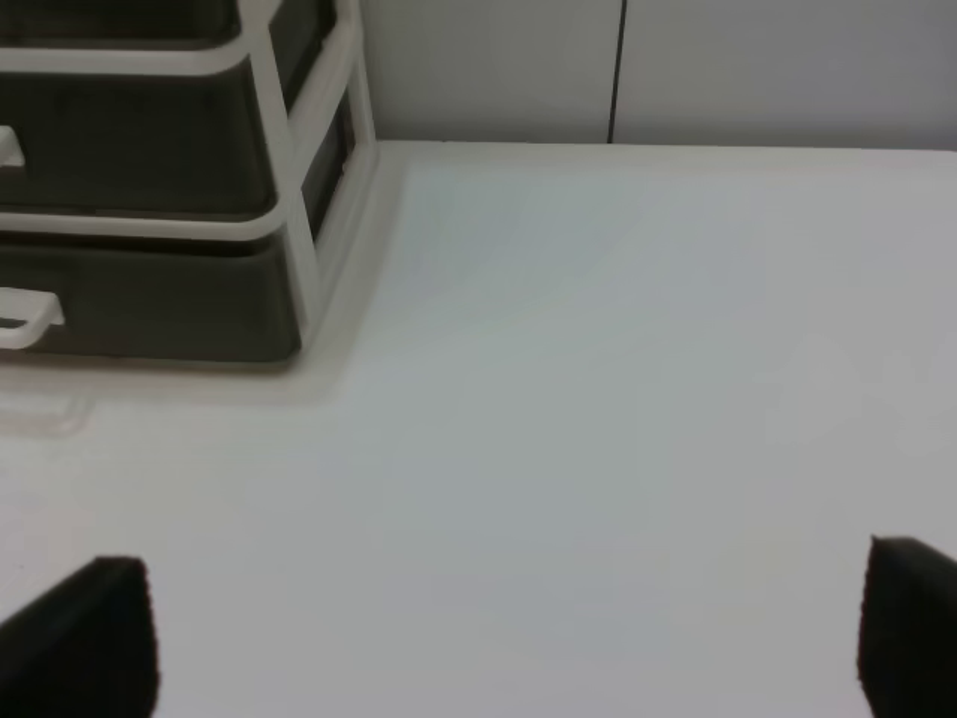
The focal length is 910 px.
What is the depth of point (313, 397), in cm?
50.0
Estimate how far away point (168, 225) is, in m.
0.441
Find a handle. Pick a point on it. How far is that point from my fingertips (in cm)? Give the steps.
Where the fingertips would meet: pixel (500, 587), depth ≈ 12.0 cm
Handle: pixel (38, 310), depth ≈ 46.3 cm
Ahead = object depth - fingertip depth = 46.3 - 12.0 = 34.3 cm
Right of the fingertips ≈ -22.6 cm
Down from the fingertips ≈ -5.5 cm
Straight-line distance = √(ahead² + right² + down²) = √(34.3² + (-22.6)² + (-5.5)²) = 41.4 cm
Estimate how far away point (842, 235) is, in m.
0.600
